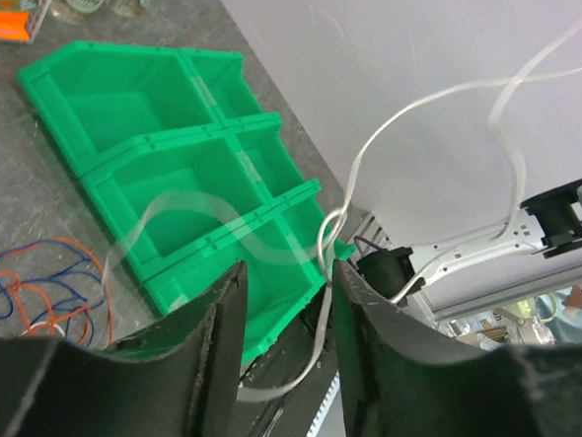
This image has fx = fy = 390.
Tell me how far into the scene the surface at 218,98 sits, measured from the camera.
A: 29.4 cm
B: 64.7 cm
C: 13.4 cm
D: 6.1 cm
B: 64.7 cm
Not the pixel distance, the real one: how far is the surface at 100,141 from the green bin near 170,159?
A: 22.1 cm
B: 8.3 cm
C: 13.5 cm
B: 8.3 cm
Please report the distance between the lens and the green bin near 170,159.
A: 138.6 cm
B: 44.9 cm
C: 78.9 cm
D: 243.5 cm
B: 44.9 cm
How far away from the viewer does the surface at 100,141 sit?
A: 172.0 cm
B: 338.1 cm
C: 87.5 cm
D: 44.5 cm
D: 44.5 cm
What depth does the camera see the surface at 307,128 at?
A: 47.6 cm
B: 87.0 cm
B: 87.0 cm
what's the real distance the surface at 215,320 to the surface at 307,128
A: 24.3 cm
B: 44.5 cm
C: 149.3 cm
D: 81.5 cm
D: 81.5 cm
